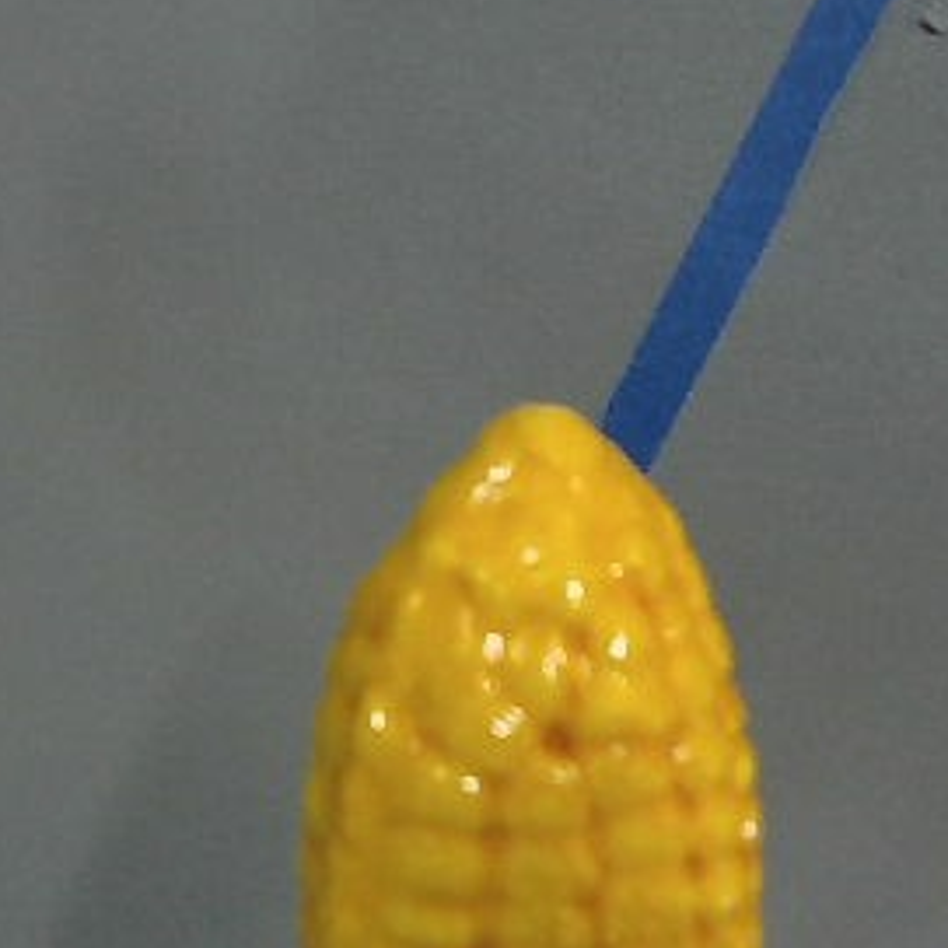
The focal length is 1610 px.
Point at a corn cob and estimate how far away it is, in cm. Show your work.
Location: (529, 844)
Opposite edges: (307, 788), (755, 795)
Apparent span = √((755 − 307)² + (795 − 788)²) = 448 px
Physical span ≈ 3.8 cm
Distance = focal length × physical span ÷ apparent span = 1610 × 3.8 ÷ 448 = 13.7 cm
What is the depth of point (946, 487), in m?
0.239
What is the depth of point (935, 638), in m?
0.240
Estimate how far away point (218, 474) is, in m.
0.249
